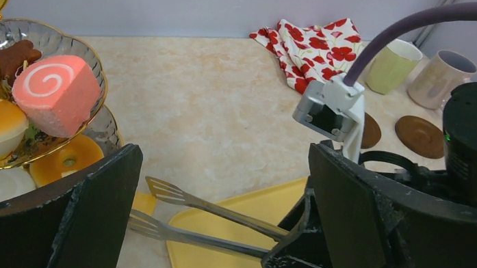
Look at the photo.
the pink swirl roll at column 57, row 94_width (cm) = 6
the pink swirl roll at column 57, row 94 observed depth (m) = 0.21
